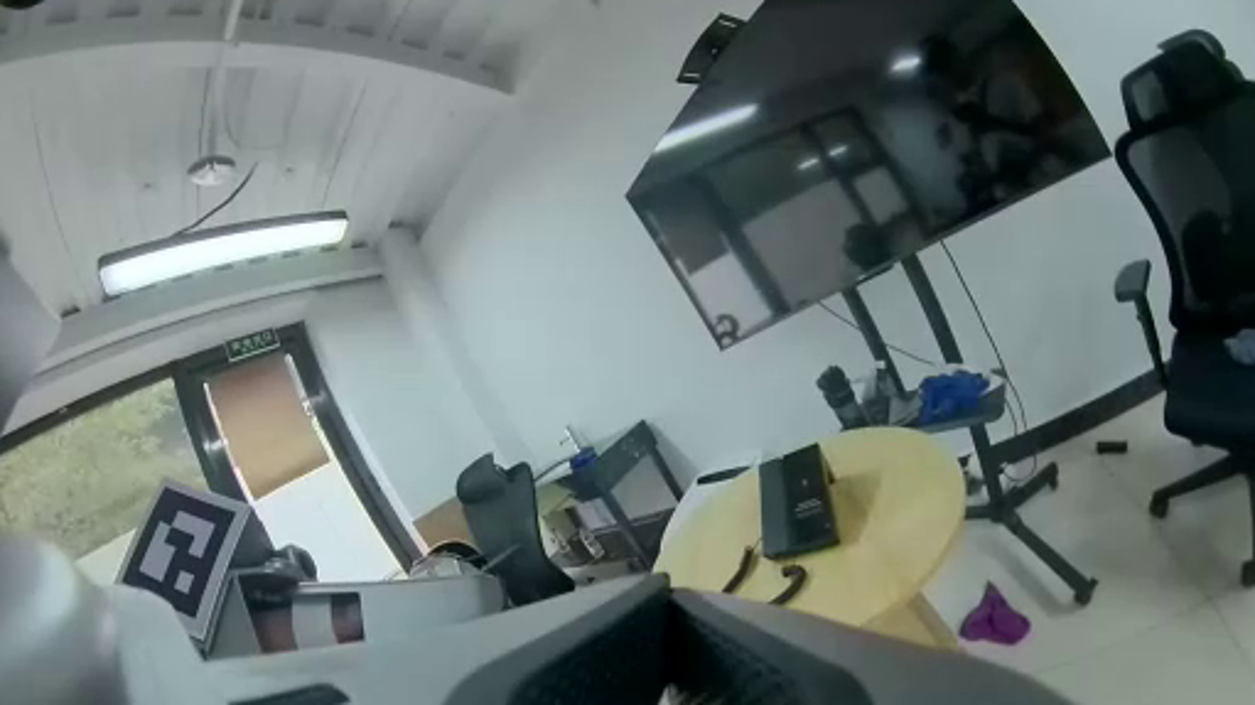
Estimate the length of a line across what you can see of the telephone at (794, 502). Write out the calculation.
Physical span ≈ 11.1 cm
Opposite edges: (760, 508), (831, 497)
Span in pixels = √((831 − 760)² + (508 − 497)²) = 72 px
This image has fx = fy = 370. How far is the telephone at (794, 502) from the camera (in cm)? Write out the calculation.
Distance = focal length × physical span / span in pixels = 370 × 11.1 / 72 = 57.0 cm
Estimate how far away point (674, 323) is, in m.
1.557
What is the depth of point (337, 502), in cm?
178.3
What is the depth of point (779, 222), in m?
0.899
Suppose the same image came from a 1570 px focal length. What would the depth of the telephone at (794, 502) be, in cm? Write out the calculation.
Distance = focal length × physical span / span in pixels = 1570 × 11.1 / 72 = 242.0 cm
